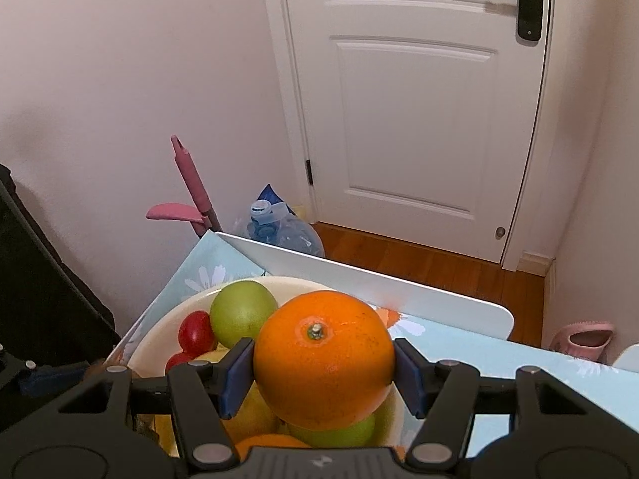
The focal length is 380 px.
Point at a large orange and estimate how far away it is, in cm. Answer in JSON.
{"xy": [325, 350], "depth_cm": 11.6}
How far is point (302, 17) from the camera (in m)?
0.977
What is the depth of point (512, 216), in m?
1.147
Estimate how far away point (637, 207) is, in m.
0.527
